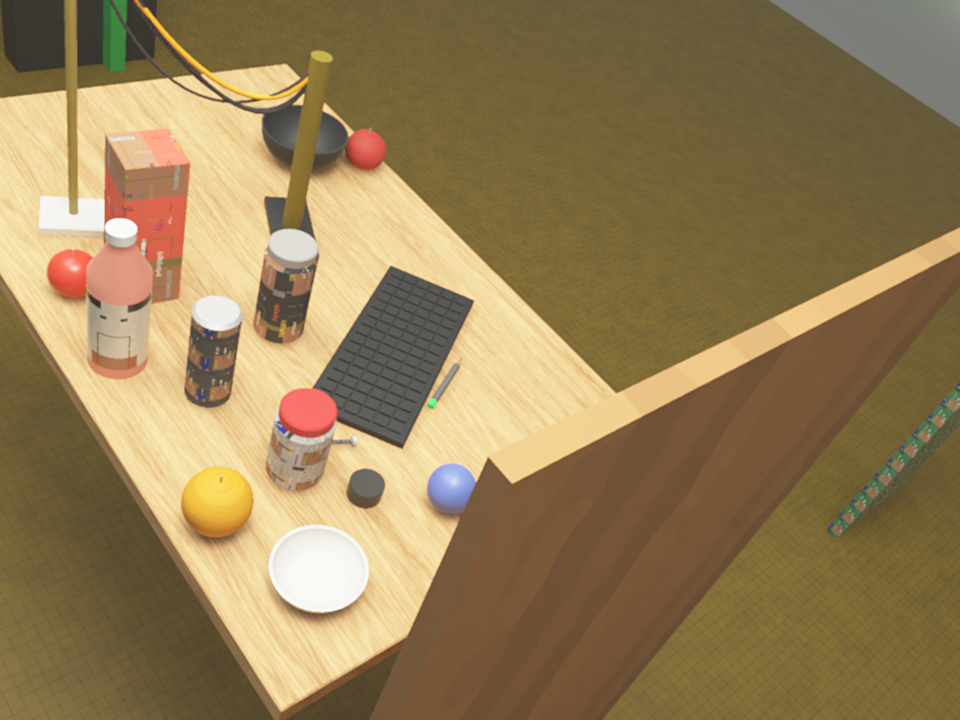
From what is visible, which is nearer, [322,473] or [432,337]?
[322,473]

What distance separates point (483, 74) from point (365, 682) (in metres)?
2.622

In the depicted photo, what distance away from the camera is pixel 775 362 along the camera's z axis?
663 mm

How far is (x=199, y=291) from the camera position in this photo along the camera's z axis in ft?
3.994

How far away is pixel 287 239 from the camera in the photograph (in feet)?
3.667

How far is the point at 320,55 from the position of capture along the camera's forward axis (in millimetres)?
1167

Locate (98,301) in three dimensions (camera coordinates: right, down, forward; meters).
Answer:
(-0.404, -0.062, 1.003)

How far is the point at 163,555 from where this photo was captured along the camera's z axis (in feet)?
6.287

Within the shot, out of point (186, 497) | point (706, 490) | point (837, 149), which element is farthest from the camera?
point (837, 149)

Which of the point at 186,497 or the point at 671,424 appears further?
the point at 186,497

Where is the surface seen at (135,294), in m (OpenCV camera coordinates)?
(-0.365, -0.069, 1.003)

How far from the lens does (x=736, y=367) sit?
1.990ft

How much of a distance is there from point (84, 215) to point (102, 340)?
27.7 centimetres

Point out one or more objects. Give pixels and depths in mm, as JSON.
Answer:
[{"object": "keyboard", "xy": [393, 355], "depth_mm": 1210}, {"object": "box", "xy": [150, 200], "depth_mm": 1065}]

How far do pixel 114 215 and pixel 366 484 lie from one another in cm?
42.7

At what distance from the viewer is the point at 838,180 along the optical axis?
13.102 feet

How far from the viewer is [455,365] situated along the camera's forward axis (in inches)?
48.83

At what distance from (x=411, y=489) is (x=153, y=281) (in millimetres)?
407
